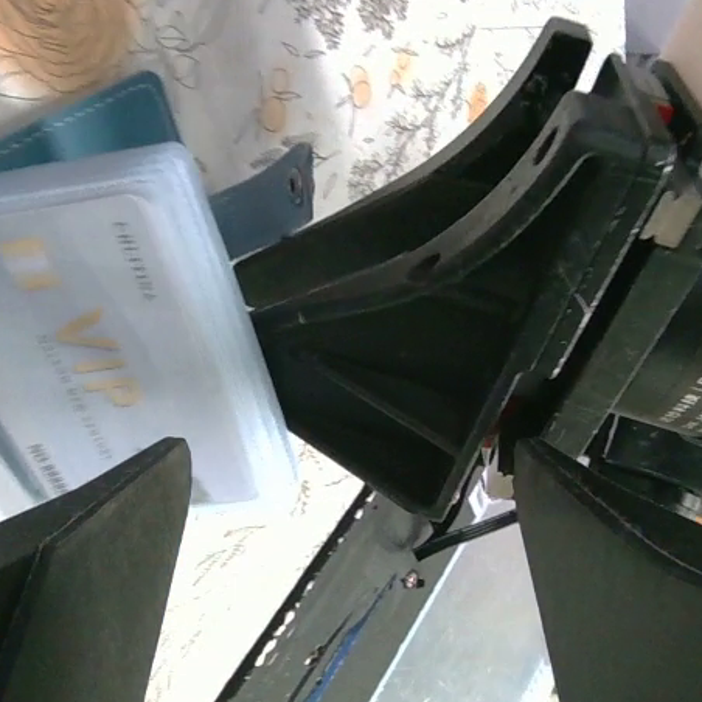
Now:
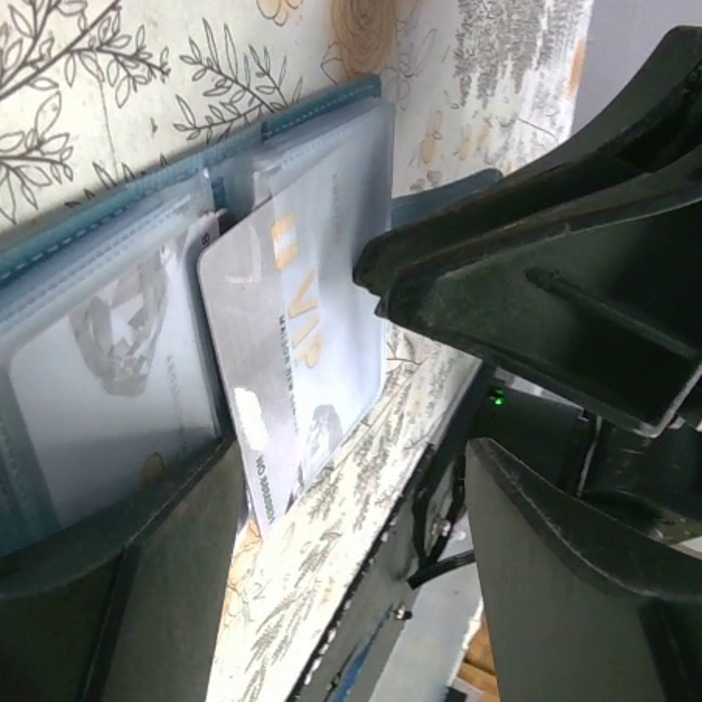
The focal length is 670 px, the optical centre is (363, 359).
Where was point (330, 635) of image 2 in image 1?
[286, 617]
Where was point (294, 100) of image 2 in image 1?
out of view
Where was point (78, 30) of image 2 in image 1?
out of view
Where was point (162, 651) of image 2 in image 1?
on the gripper
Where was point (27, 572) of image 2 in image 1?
on the gripper
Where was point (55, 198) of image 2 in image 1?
out of view
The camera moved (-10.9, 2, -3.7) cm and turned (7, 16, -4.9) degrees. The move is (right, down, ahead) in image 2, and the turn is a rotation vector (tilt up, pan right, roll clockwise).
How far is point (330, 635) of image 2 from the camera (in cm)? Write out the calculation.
Same point in image 1: (286, 617)
Lens distortion: small
With the camera's turn undone = (286, 617) rotated by (-7, -16, 4.9) degrees = (44, 726)
Parallax in x = 44 - 330 = -286 px
Pixels from centre = 44 - 363 = -319 px
Depth = (focal length × move right - pixels from centre × move ahead) / parallax = (670 × (-10.9) - (-319) × (-3.7)) / (-286) = (-7303 - 1180.3) / (-286) = -8483.3 / (-286) = 29.7 cm
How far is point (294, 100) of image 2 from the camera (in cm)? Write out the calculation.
Same point in image 1: out of view, so can't triangulate
Depth ≈ 15.6 cm
